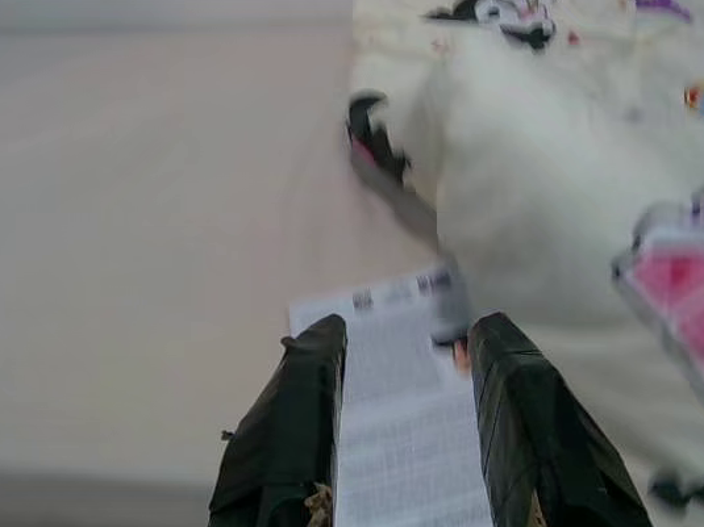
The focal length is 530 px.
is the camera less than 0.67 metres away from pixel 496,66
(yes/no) Yes
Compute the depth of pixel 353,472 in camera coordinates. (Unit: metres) 0.323 metres
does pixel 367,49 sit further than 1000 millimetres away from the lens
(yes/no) No
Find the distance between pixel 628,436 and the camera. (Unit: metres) 0.232 metres
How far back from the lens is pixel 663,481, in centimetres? 23.0 centimetres
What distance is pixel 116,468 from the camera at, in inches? 14.0 inches
